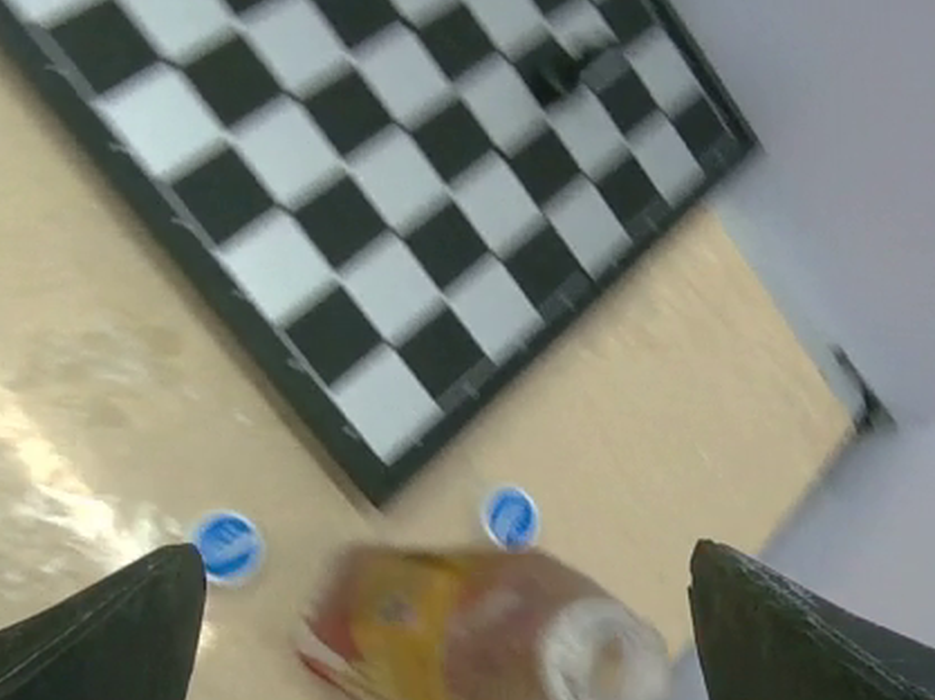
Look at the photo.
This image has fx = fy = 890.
Question: How far must the jaws travel forward to reach the level of the bottle at (496, 649)? In cm, please. Return JSON.
Answer: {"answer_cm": 3.2}

Question: How far must the jaws travel forward to reach the level of the white cap at (602, 658)? In cm, please. Return JSON.
Answer: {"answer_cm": 2.5}

Question: How far must the jaws travel forward to reach the level of the chessboard at (402, 131)? In cm, please. Return JSON.
Answer: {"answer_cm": 28.0}

